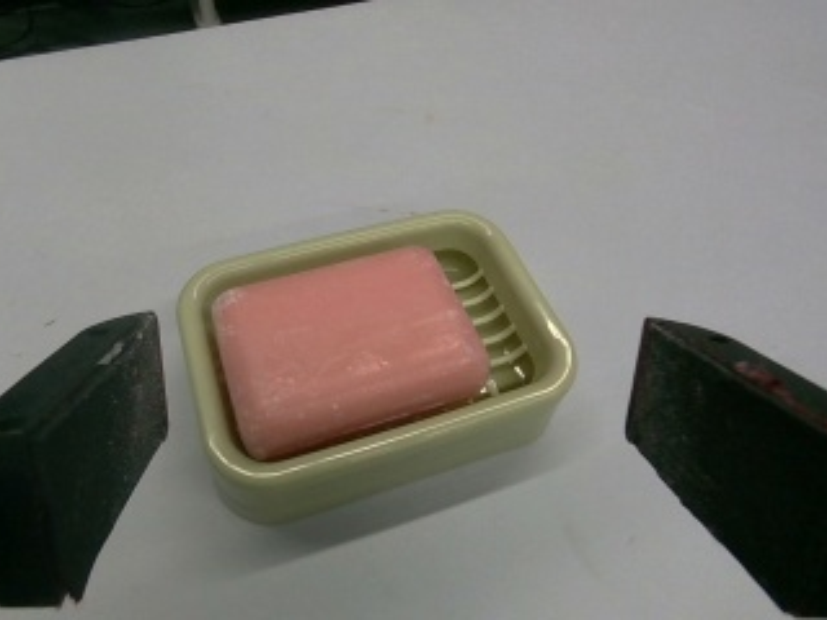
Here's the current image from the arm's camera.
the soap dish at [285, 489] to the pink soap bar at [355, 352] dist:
1.7 in
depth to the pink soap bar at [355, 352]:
6.5 in
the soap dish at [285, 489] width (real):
4.7 in
